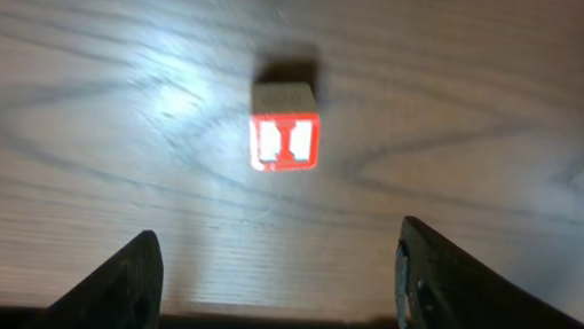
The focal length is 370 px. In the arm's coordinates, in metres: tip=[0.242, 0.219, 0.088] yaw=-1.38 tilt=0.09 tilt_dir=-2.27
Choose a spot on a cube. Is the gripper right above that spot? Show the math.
Cube: at (285, 117)
Spot straight below the gripper: (261, 124)
Offset right in the image ≈ 0.011 m
Offset up in the image ≈ 0.002 m
Image right, in the arm's axes = (cos(yaw), sin(yaw)) = (cos(-1.38), sin(-1.38)) = (0.190, -0.982)
Image up, in the arm's axes = (-sin(yaw), cos(yaw)) = (0.982, 0.190)
Move = offset right × image right + offset up × image up = 0.011 × (0.190, -0.982) + 0.002 × (0.982, 0.190) = (0.004, -0.010) m
Target = tip + move = (0.242, 0.219) + (0.004, -0.010) = (0.246, 0.209) m
Length of the move = √(0.004² + (-0.010)²) = 0.011 m
Lined up (within 0.02 m)? 0.011 < 0.02, so yes
